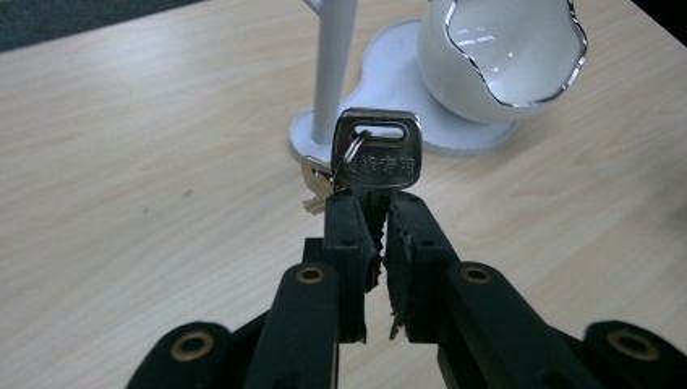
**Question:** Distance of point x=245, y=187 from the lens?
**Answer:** 0.293m

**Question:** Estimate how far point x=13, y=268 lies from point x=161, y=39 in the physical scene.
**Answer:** 0.233m

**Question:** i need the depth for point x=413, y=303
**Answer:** 0.080m

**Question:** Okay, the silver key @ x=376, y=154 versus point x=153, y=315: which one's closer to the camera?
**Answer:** The silver key @ x=376, y=154

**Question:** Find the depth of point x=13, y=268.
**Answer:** 0.246m

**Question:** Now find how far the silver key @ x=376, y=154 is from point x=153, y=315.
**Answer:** 0.217m

